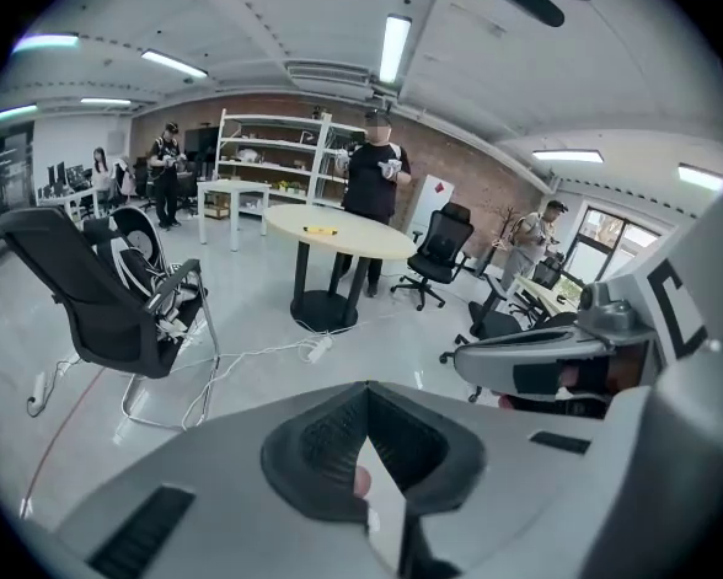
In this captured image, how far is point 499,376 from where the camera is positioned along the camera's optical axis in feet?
0.33

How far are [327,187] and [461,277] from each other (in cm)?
316.0

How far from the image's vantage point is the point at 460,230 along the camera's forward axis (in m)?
1.96

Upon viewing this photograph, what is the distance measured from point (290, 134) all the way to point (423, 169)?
8.416 feet

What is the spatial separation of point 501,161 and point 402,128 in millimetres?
2108

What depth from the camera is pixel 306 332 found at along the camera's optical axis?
50.22 inches

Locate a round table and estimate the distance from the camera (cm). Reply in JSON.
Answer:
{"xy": [336, 234], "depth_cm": 90.3}

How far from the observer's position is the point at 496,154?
264.5 cm

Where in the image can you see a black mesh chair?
[102,303]

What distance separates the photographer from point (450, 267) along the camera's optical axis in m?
2.10

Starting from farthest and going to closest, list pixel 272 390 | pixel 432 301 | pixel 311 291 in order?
pixel 432 301
pixel 311 291
pixel 272 390

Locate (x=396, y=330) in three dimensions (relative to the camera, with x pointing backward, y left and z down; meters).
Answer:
(-1.583, -0.306, 0.355)

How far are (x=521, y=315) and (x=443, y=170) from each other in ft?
10.60

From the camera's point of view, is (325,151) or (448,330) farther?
(325,151)

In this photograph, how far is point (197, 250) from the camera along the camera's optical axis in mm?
1759

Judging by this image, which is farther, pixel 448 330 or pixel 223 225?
pixel 223 225

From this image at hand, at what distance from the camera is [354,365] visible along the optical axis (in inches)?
45.42

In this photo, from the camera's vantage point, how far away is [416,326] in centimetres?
170.2

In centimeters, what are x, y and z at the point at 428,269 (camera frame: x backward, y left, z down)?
(-184.6, -68.9, -20.5)
